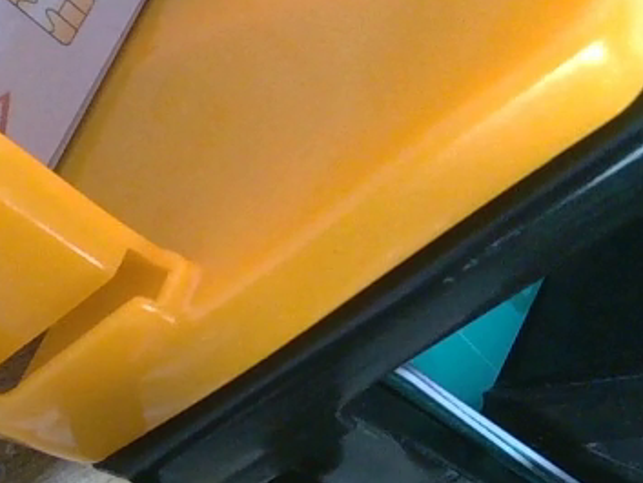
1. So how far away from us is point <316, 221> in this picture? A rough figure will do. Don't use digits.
Six centimetres.
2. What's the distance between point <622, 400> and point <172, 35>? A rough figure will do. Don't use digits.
Eight centimetres.
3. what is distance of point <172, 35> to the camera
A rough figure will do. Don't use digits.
Nine centimetres.
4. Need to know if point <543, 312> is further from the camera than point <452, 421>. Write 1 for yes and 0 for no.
1
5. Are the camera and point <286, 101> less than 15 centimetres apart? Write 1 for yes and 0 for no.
1
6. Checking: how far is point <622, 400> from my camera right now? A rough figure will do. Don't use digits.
Ten centimetres.
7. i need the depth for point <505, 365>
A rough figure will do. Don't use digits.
Seventeen centimetres.
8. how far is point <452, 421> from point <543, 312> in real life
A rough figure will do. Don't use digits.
Nine centimetres.
